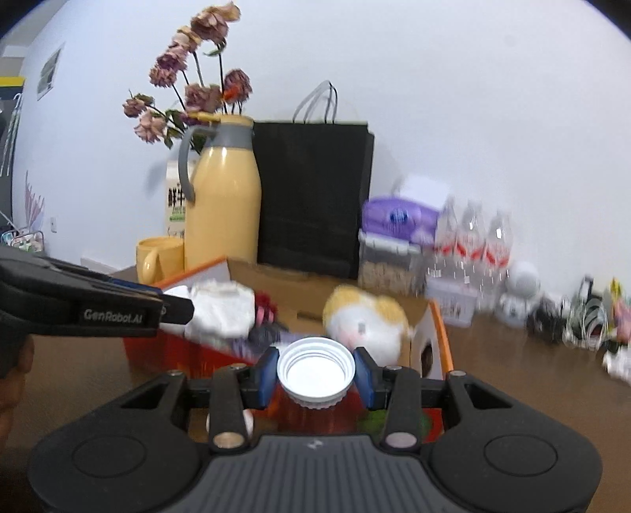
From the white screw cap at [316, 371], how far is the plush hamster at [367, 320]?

13.9 cm

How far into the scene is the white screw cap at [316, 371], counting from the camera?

13.1 cm

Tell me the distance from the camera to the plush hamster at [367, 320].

26.2 cm

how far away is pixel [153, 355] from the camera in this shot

25.1 cm

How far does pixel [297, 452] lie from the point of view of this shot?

5.2 cm

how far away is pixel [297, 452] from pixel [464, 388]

5.5 cm

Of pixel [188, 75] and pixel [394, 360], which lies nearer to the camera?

pixel [394, 360]

